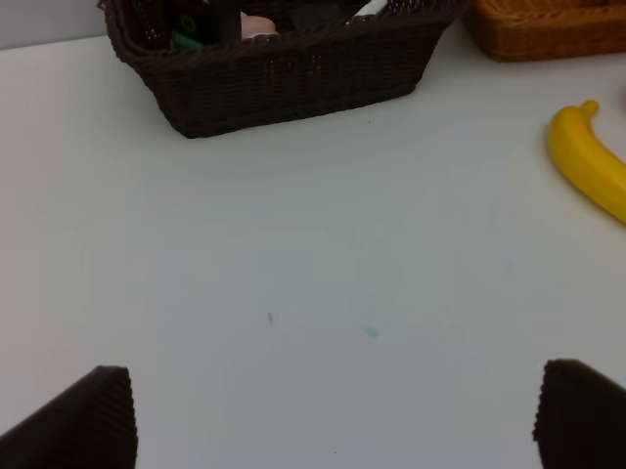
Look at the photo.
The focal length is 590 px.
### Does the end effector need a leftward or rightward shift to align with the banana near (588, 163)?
right

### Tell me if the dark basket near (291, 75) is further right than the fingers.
no

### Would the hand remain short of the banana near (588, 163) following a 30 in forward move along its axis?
no

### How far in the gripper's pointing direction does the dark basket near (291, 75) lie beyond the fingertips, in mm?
372

